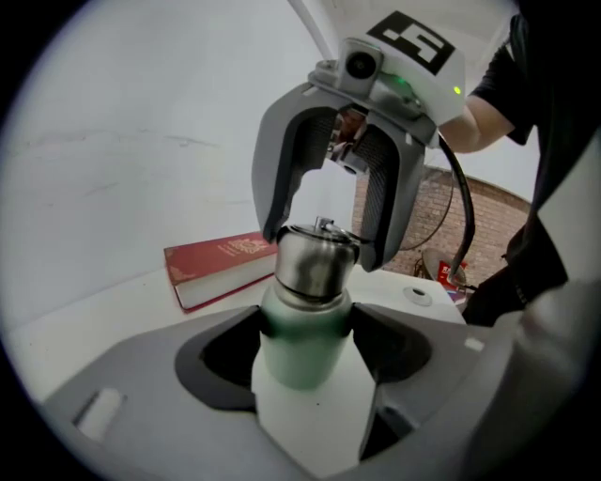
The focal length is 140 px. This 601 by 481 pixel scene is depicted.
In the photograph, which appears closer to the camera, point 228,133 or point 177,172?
point 177,172

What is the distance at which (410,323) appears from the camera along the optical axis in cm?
6.5

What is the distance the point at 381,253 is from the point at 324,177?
1.116 m

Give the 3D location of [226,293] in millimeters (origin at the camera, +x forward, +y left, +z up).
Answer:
(211, 125, -90)

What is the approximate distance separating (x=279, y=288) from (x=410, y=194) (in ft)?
0.363

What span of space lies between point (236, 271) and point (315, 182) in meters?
0.857

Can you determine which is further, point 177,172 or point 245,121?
point 245,121

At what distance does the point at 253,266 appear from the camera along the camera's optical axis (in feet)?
0.800

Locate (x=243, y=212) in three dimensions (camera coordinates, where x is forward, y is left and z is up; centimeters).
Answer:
(44.1, 19.2, 8.8)

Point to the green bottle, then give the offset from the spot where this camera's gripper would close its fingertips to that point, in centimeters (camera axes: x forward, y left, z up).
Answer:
(302, 356), offset (-1.8, 0.7, -3.8)

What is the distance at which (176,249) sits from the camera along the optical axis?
0.773ft

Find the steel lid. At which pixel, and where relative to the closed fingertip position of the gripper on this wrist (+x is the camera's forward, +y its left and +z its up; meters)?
[315,266], offset (-0.026, 0.000, 0.037)

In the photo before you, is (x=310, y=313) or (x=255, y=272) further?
(x=255, y=272)

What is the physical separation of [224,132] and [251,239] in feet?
1.005

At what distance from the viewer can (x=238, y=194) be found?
16.01 inches

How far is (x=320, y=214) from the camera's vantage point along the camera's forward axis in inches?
45.09

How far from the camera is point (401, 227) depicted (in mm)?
83

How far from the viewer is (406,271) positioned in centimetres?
145.6

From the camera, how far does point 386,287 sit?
256 millimetres
